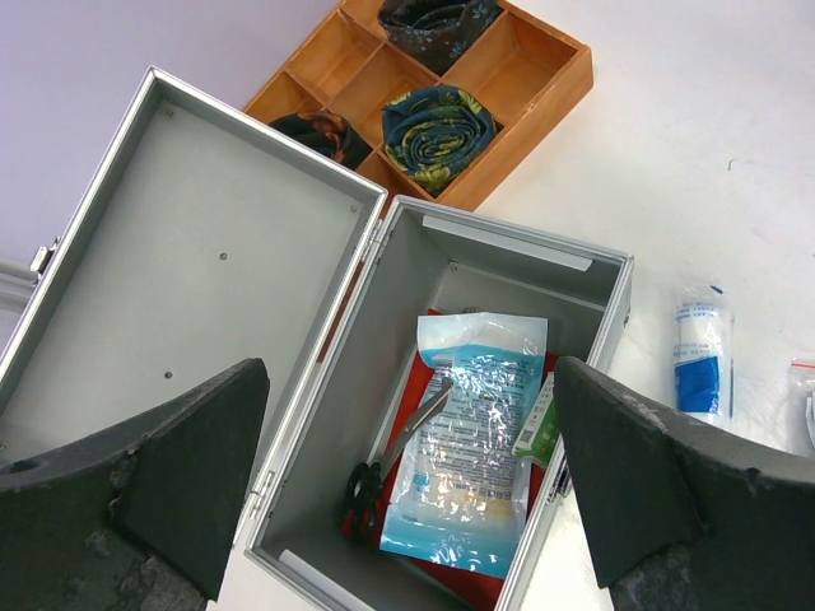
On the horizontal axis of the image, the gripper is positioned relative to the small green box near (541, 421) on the left.
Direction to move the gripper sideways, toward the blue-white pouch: right.
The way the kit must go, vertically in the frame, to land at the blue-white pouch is down.
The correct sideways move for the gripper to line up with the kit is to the right.
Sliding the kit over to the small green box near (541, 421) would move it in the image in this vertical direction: down.
